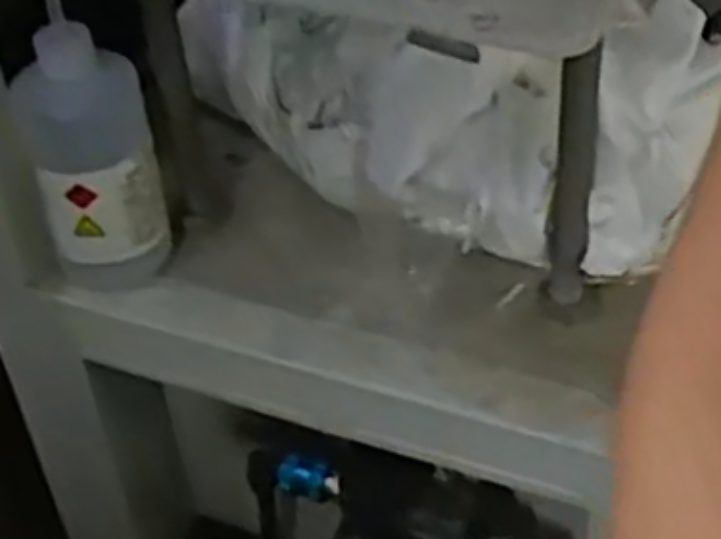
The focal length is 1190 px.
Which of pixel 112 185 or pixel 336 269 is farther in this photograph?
pixel 336 269

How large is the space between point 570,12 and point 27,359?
49.4 centimetres

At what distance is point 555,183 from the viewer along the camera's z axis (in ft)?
2.166

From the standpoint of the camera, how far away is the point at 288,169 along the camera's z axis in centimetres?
81.7

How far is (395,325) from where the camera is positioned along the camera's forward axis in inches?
28.75

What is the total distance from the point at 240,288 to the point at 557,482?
0.763 feet

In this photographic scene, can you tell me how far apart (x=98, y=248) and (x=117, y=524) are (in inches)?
12.41

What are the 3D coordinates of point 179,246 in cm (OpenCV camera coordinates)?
(-11.8, -1.5, 78.7)

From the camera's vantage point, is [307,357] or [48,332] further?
[48,332]

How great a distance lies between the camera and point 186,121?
0.848 metres

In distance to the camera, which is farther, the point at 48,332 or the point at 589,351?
the point at 48,332

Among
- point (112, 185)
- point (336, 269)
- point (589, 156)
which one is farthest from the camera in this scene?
point (336, 269)

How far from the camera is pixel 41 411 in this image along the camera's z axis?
878 millimetres

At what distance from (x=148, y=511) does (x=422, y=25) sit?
22.39 inches

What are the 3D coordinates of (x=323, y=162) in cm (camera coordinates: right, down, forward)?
(-2.3, -6.7, 74.9)

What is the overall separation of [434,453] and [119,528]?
0.360 metres

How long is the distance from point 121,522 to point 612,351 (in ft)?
1.465

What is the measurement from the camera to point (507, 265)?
0.746 meters

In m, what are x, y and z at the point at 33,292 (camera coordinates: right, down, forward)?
(-0.206, 0.014, 0.768)

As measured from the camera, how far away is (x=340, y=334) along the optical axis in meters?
0.729

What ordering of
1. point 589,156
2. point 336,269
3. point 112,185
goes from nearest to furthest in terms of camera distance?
point 589,156
point 112,185
point 336,269

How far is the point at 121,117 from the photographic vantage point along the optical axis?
694 millimetres

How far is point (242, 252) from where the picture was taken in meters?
0.781
